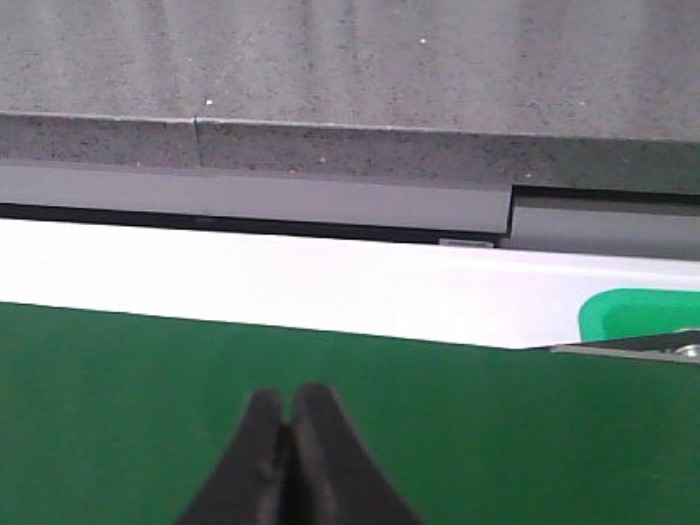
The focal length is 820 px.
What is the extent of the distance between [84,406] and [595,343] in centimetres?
25.0

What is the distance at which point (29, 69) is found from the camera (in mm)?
647

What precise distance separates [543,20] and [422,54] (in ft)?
0.445

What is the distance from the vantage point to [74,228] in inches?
24.82

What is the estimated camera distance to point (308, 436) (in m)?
0.097

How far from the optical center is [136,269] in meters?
0.586

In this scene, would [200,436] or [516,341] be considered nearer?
[200,436]

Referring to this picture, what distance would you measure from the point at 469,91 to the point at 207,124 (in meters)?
0.192

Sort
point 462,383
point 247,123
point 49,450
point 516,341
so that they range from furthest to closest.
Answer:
point 247,123
point 516,341
point 462,383
point 49,450

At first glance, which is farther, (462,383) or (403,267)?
(403,267)

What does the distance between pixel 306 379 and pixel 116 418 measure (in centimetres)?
8.9

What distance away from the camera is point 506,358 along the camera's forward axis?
40.6 cm

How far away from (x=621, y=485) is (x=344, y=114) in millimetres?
319

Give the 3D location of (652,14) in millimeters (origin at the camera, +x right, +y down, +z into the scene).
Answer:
(263, -218, 742)

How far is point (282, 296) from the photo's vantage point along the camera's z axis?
56.2 cm

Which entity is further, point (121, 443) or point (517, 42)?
point (517, 42)

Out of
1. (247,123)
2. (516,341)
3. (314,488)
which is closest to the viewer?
(314,488)

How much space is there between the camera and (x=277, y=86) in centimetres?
61.7

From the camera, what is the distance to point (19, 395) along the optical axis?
0.383 metres

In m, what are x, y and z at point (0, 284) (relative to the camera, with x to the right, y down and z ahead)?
(-0.247, 0.016, 0.573)

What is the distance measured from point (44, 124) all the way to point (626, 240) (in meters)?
0.426

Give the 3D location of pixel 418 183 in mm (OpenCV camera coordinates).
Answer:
(48, -56, 587)

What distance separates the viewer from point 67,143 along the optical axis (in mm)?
590
